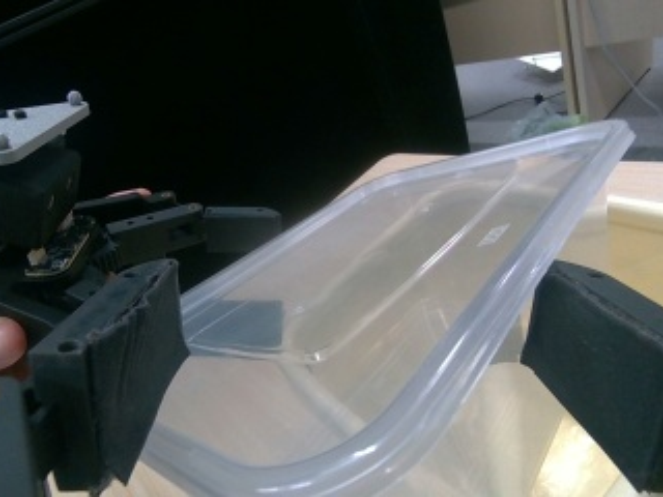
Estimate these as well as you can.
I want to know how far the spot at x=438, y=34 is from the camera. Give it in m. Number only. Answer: 1.334
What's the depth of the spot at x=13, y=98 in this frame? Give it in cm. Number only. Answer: 84.5
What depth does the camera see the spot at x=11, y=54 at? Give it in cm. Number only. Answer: 83.2
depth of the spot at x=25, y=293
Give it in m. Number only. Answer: 0.175
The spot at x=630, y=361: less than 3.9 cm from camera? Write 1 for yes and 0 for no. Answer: 0
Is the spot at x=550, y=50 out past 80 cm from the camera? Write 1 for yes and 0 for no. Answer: 1
